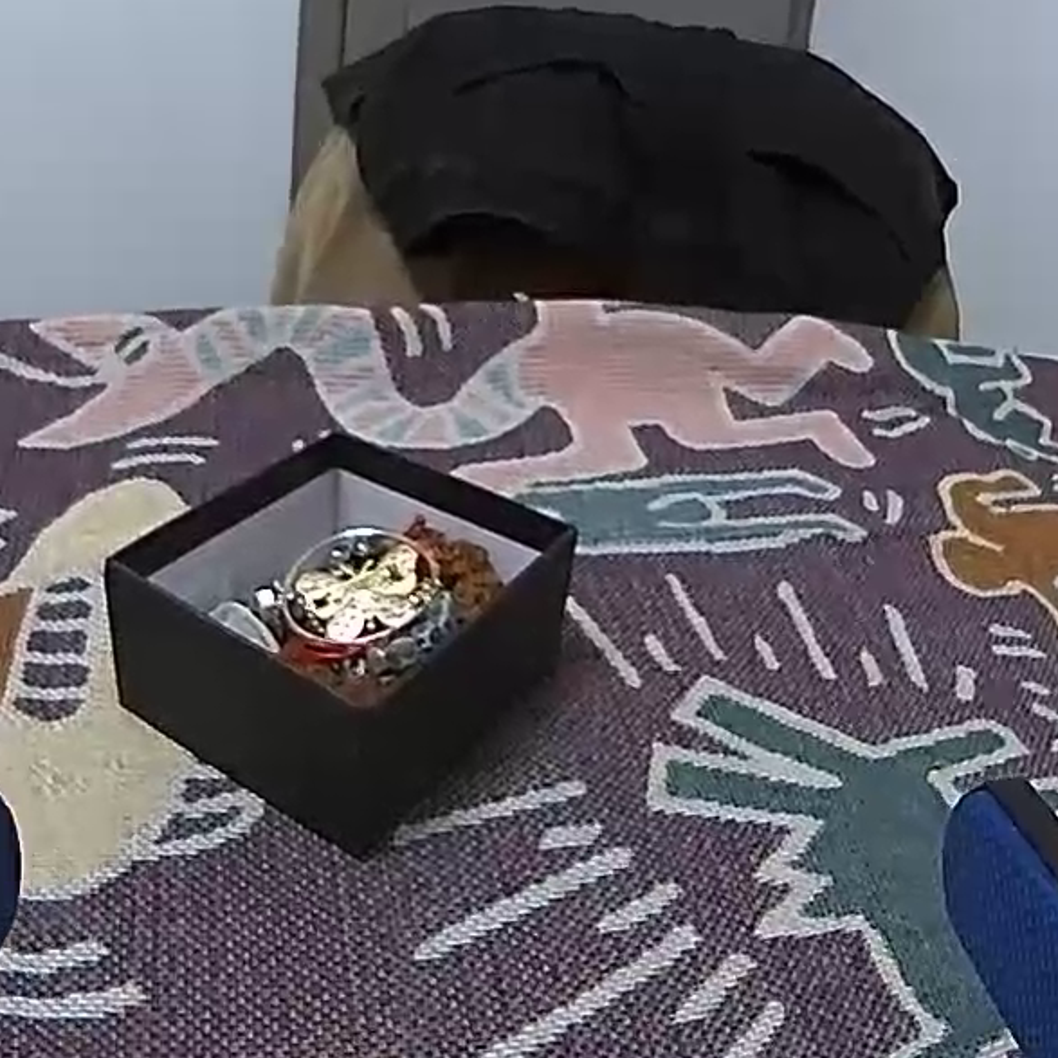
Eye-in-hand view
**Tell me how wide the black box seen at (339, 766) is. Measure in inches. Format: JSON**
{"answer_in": 4.8}

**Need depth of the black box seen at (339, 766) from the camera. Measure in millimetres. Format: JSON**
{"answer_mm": 293}

